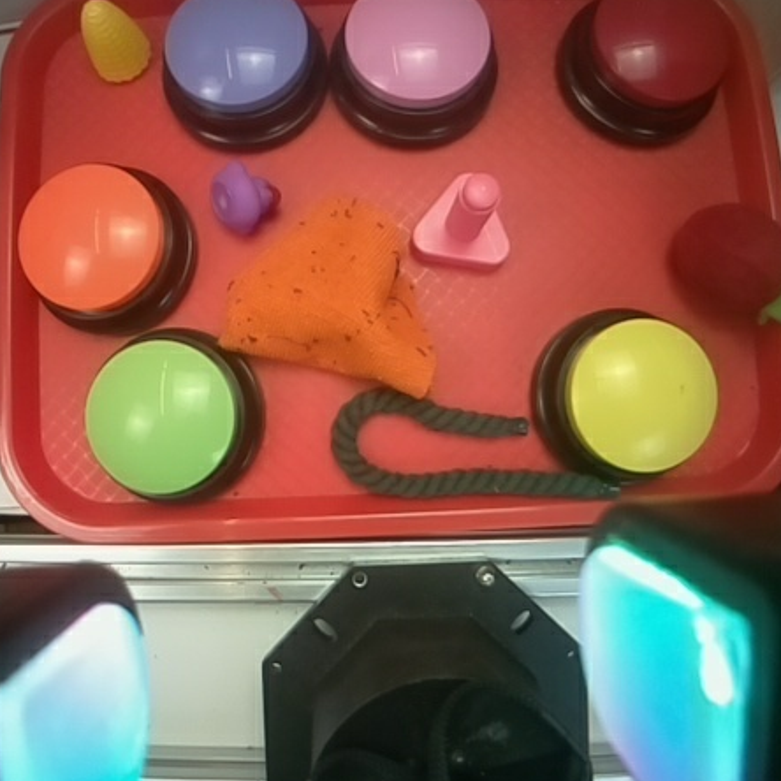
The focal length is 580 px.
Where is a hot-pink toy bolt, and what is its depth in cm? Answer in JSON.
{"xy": [465, 224], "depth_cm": 26.8}
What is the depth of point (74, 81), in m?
0.311
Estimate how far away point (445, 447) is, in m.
0.294
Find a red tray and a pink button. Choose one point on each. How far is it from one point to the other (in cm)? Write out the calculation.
Red tray: pixel (528, 321), depth ~ 30.0 cm
Pink button: pixel (417, 50), depth ~ 27.5 cm
Difference across the image ~ 14.2 cm
Depth difference = 30.0 - 27.5 = 2.5 cm
Total distance = sqrt(difference across the image**2 + depth difference**2) = sqrt(14.2**2 + 2.5**2) = 14.4 cm
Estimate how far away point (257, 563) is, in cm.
29.1
